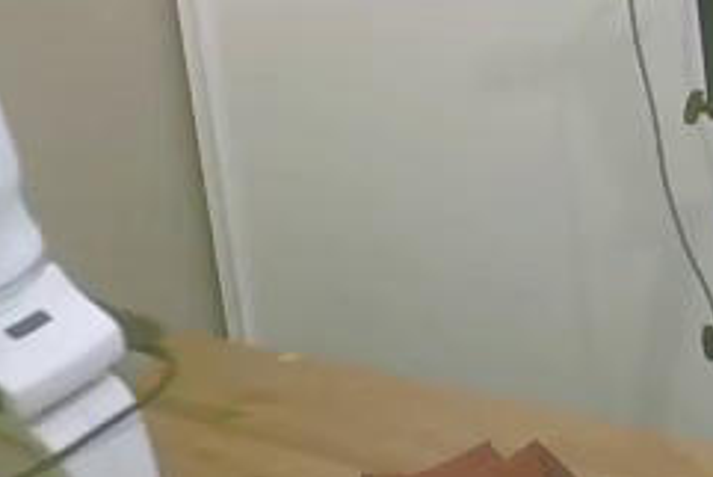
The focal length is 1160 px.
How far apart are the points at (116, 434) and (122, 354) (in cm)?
3.6
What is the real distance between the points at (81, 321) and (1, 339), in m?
0.04
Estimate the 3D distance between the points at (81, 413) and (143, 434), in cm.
3.1
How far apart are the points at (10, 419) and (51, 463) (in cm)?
3.2
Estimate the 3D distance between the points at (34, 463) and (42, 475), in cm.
0.7
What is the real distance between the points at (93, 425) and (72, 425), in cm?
0.9
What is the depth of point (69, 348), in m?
0.52
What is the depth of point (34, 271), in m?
0.55
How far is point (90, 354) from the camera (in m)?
0.52
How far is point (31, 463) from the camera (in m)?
0.56
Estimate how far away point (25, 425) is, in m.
0.52
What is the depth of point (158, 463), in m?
0.54
